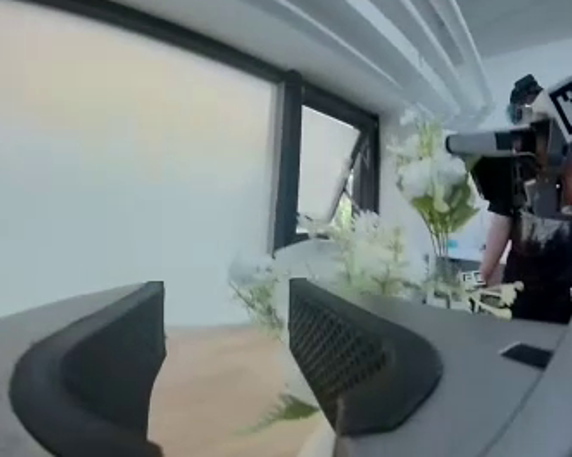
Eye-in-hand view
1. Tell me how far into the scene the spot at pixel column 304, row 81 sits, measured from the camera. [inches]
About 48.0in.
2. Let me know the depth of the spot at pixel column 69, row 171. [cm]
About 60.7cm.
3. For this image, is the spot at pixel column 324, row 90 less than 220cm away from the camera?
Yes.
